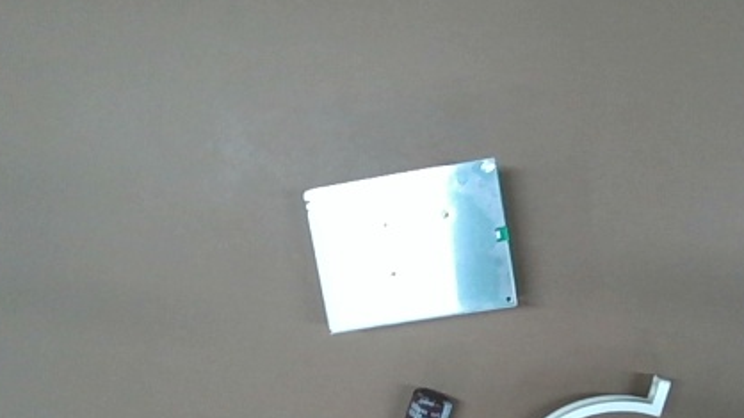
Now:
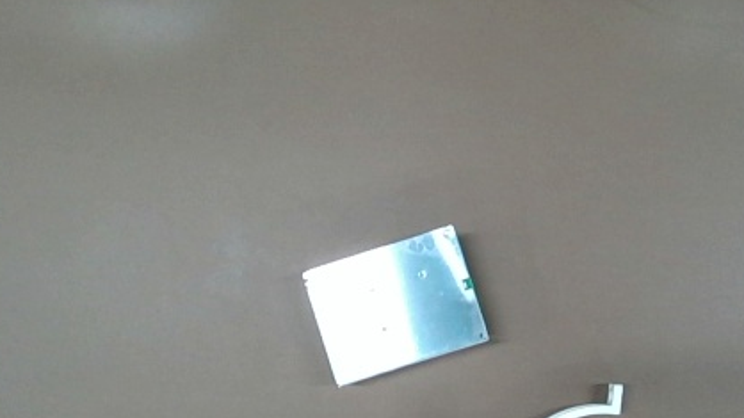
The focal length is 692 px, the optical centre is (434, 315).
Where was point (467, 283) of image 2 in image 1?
[501, 233]
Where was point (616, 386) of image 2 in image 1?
[662, 382]
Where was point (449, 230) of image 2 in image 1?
[489, 163]
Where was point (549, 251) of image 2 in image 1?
[609, 205]
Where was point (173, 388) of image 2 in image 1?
[149, 302]
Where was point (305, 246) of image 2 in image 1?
[315, 156]
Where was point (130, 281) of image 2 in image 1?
[111, 172]
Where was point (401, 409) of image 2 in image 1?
[403, 366]
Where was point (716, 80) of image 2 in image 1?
out of view
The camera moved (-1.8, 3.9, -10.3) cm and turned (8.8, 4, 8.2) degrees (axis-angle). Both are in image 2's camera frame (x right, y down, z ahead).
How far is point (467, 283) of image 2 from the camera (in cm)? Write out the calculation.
Match in image 1: (501, 233)
Lens distortion: small
Without the rotation = (501, 233) rotated by (-8.8, -4, -8.2) degrees = (448, 334)
Parallax in y = 334 - 283 = 51 px
Pixels from centre = 334 - 315 = 19 px
Depth = (focal length * move down - pixels from centre * move ahead) / parallax = (692 * 3.9 - 19 * (-10.3)) / 51 = (2698.8 - (-195.7)) / 51 = 2894.5 / 51 = 56.8 cm
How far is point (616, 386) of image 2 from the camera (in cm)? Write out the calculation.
Match in image 1: (662, 382)
Lens distortion: small
Without the rotation = (662, 382) rotated by (-8.8, -4, -8.2) degrees = (629, 459)
Parallax in y = 459 - 386 = 73 px
Pixels from centre = 459 - 315 = 144 px
Depth = (focal length * move down - pixels from centre * move ahead) / parallax = (692 * 3.9 - 144 * (-10.3)) / 73 = (2698.8 - (-1483.2)) / 73 = 4182 / 73 = 57.3 cm
